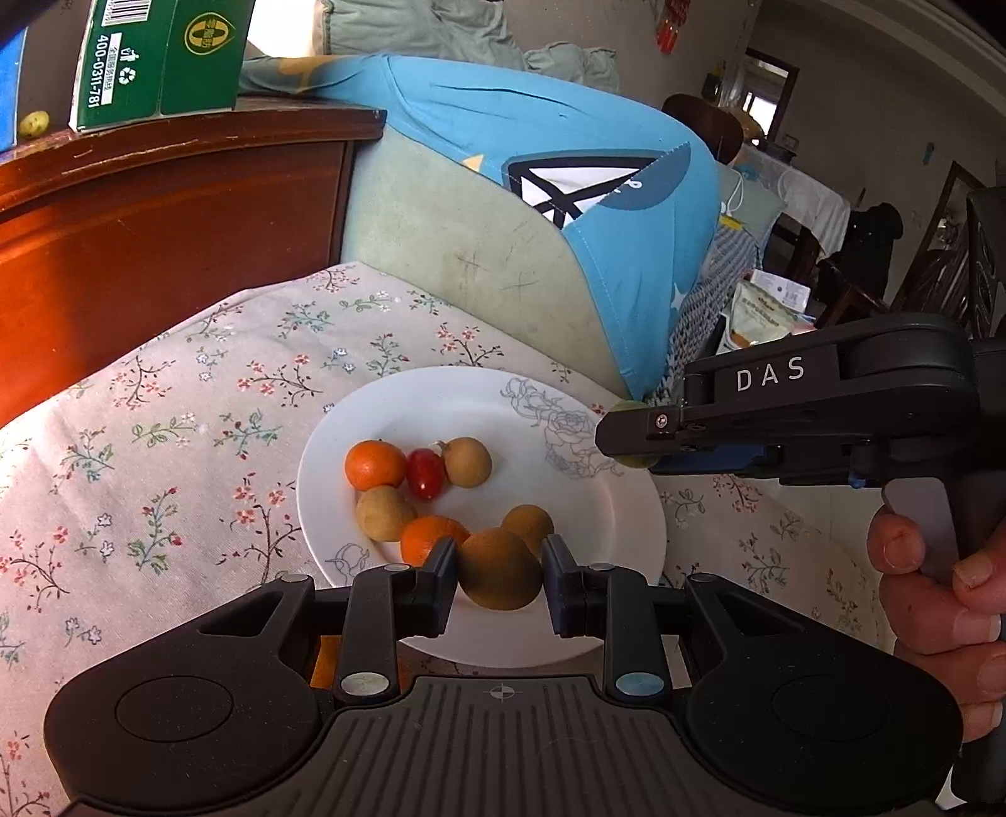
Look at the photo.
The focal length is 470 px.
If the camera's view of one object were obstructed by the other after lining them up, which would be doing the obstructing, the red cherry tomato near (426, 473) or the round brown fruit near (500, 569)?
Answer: the round brown fruit
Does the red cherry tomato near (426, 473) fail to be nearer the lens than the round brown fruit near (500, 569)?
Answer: yes
